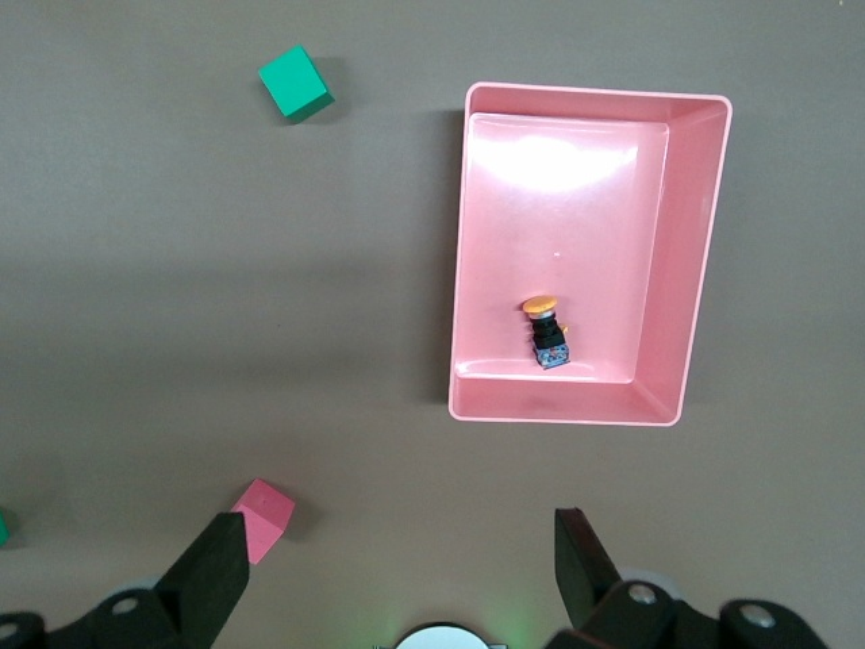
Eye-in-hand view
Give your best guess for how wide the green cube at (292, 80) is. Tell me briefly. Approximately 4.9 centimetres.
Say the depth of the green cube at (292, 80). Answer in a sentence. It's roughly 49.5 centimetres from the lens.
Exceeds 14 centimetres in width: the pink tray? Write 1 for yes and 0 for no. 1
What is the Euclidean distance between the pink tray at (589, 185) and the green cube at (292, 80)? Tell me briefly. Around 32.5 centimetres, point to point.
Tell me the distance between the camera and the pink tray. Answer in a sentence. The camera is 57.3 centimetres from the pink tray.
